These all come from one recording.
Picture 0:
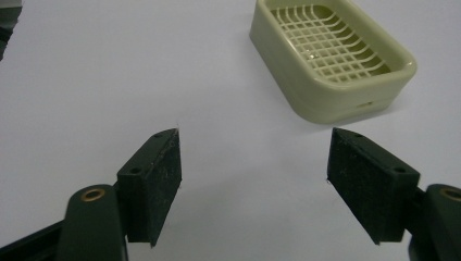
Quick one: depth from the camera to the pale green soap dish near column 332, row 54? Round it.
roughly 19 cm
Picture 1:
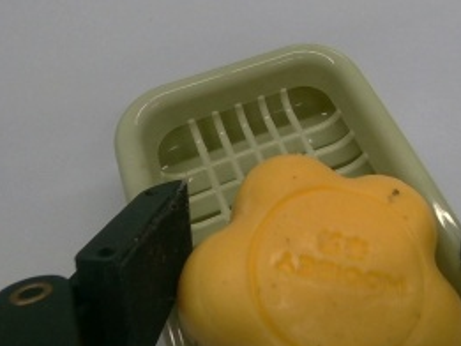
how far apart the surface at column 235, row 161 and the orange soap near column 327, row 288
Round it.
roughly 8 cm
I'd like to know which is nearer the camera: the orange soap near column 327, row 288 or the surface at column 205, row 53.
the orange soap near column 327, row 288
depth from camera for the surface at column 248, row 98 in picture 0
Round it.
roughly 18 cm
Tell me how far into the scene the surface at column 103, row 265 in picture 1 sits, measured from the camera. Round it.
roughly 7 cm
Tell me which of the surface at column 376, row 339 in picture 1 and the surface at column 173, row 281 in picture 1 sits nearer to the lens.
the surface at column 376, row 339 in picture 1
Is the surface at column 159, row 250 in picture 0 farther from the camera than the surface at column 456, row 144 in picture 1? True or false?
false
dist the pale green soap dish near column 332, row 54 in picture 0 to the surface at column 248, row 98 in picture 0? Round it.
roughly 8 cm
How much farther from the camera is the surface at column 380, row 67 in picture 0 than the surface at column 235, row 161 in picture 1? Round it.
4 cm
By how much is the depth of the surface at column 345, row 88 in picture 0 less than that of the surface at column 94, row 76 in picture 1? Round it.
3 cm
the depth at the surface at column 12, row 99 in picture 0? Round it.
roughly 16 cm
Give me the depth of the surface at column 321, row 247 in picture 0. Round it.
roughly 12 cm
